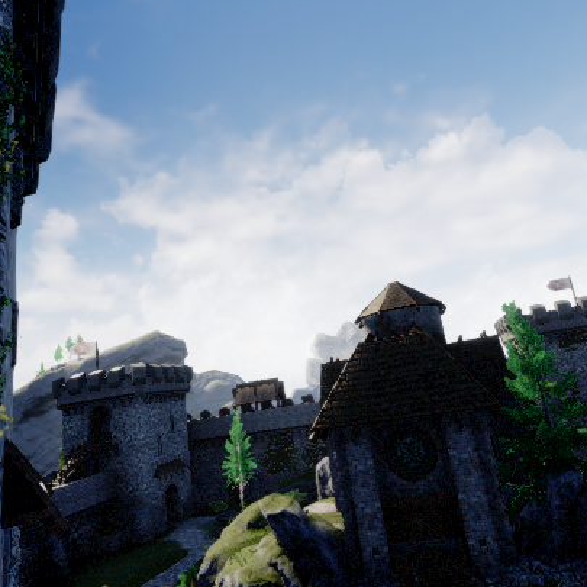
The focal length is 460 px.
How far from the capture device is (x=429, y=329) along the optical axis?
101 feet

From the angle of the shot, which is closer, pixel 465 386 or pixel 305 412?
pixel 465 386

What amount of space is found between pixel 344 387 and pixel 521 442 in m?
7.51

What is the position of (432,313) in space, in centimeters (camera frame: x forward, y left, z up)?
(3121, -953, -131)

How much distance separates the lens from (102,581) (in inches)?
1494

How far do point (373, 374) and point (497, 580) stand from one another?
8050 mm

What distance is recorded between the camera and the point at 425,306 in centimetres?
3107

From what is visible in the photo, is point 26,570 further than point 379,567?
Yes

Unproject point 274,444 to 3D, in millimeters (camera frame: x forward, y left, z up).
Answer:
(60800, 2193, -19095)

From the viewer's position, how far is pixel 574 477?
16662 millimetres

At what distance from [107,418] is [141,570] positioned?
23415mm

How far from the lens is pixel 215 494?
6201 centimetres

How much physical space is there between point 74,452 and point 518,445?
4842cm

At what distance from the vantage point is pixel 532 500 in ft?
58.8

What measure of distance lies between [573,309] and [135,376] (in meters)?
48.2

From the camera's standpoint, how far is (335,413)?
18730mm

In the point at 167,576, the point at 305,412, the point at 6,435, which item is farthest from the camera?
the point at 305,412

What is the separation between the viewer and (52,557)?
135 feet

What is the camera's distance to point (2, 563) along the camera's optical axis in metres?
8.32

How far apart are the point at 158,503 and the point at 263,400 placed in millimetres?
16744

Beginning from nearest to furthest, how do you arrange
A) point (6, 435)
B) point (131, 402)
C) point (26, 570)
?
point (6, 435)
point (26, 570)
point (131, 402)

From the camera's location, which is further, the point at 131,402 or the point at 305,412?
the point at 305,412

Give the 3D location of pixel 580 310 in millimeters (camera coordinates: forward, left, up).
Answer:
(49681, -31590, -1828)
